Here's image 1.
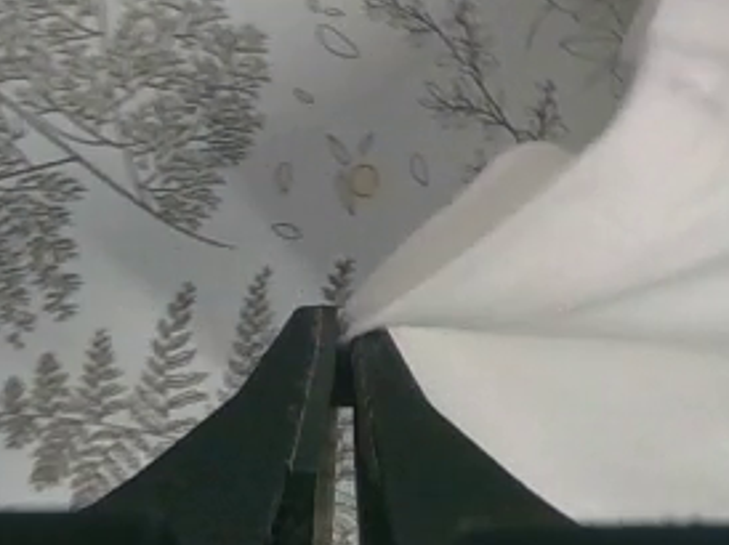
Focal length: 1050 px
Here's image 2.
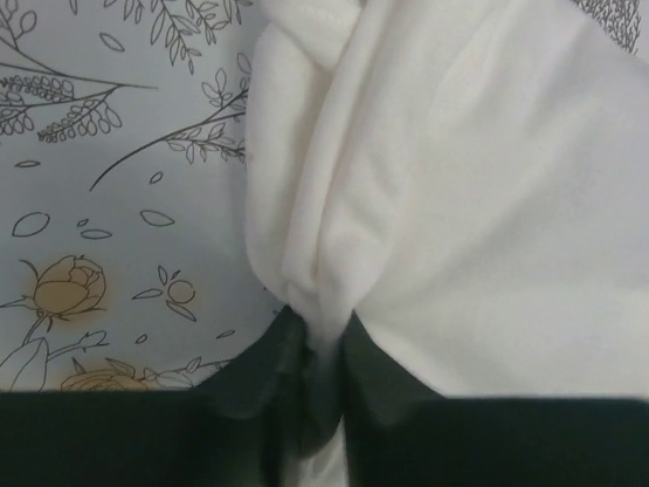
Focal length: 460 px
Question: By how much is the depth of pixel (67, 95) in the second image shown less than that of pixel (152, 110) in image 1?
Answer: 105 millimetres.

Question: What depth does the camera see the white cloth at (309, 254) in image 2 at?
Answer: 131 millimetres.

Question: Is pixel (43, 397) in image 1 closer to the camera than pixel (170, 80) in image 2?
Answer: No.

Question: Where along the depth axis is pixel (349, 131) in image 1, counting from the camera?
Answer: 235 millimetres.

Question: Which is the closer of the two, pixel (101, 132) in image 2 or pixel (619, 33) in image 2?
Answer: Pixel (101, 132) in image 2.

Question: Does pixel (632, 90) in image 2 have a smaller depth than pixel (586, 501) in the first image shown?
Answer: Yes.

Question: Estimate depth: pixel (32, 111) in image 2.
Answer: 109 millimetres.

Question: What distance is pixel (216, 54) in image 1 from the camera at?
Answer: 219 millimetres.

